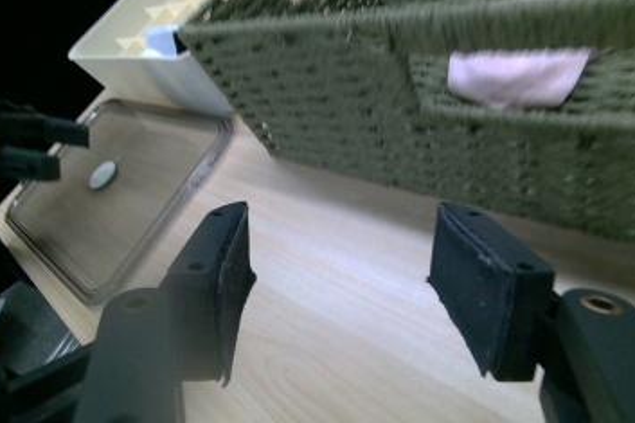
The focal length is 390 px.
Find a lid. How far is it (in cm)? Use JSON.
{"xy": [89, 218], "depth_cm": 39.4}
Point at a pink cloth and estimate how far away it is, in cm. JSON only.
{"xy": [504, 80], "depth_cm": 22.8}
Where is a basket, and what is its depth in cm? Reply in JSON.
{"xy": [324, 65], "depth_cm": 18.4}
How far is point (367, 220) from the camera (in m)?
0.242
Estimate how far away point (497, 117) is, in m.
0.154
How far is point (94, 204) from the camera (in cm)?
40.4
